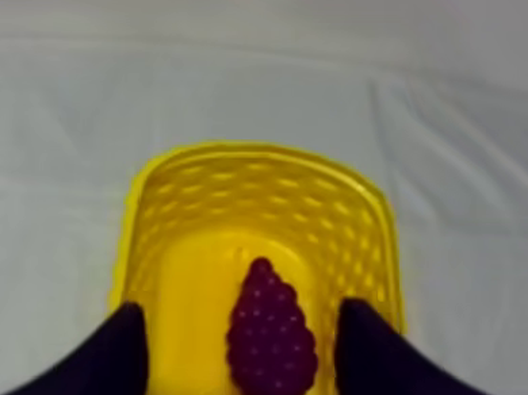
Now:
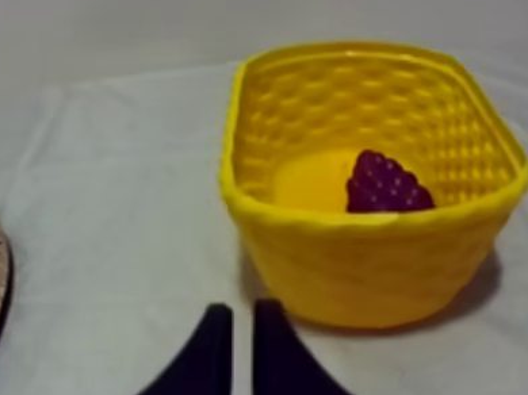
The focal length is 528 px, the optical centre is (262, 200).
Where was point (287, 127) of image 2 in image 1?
[185, 209]
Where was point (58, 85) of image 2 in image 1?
out of view
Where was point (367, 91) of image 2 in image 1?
[280, 187]
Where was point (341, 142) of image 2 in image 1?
[241, 222]
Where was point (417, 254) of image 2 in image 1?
out of view
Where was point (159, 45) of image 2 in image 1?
[66, 11]
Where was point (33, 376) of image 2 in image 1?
out of view
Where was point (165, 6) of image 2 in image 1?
out of view
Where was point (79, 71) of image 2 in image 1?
out of view
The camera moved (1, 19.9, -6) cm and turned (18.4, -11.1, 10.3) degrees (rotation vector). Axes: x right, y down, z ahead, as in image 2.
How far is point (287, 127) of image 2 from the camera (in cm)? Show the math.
Same point in image 1: (185, 209)
Lens distortion: small
With the camera's turn undone = (185, 209) rotated by (-18.4, 11.1, -10.3) degrees = (306, 390)
Disparity in y = 390 - 127 = 263 px
Pixels from centre = 390 - 200 = 190 px
Depth = (focal length × move down - pixels from centre × move ahead) / disparity = (528 × 19.9 - 190 × (-6)) / 263 = (10507.2 - (-1140)) / 263 = 11647.2 / 263 = 44.3 cm
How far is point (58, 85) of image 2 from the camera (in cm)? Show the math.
Same point in image 1: out of view, so can't triangulate
Depth by eye ≈ 64.5 cm
